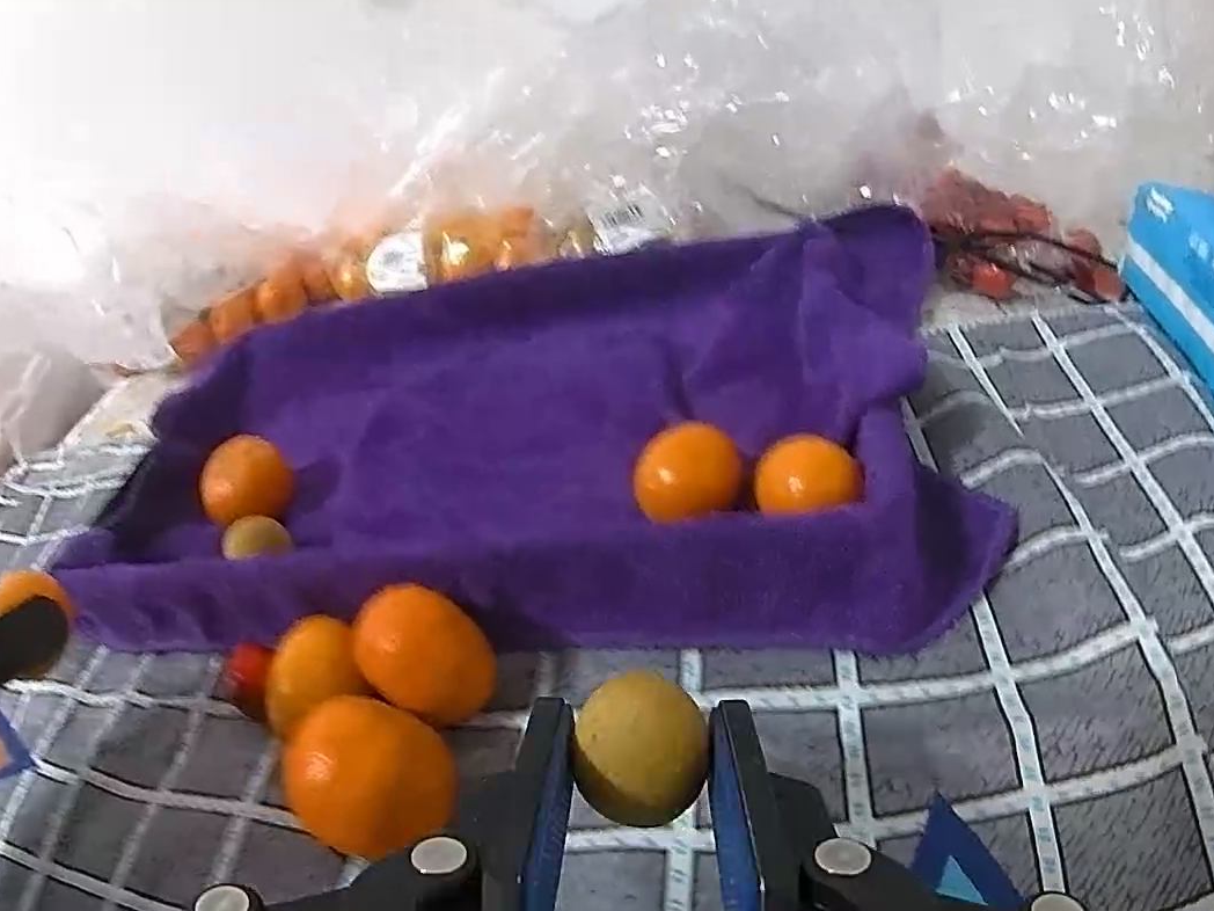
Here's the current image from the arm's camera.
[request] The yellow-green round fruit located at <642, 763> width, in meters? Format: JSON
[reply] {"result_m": 0.020}
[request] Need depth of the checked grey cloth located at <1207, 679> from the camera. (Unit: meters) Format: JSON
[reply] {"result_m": 0.145}
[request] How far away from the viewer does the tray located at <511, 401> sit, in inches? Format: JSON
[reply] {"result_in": 12.1}
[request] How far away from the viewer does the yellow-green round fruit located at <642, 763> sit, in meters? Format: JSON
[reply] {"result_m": 0.102}
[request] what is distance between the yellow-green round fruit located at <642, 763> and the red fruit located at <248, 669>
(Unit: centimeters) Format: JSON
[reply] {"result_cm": 15.6}
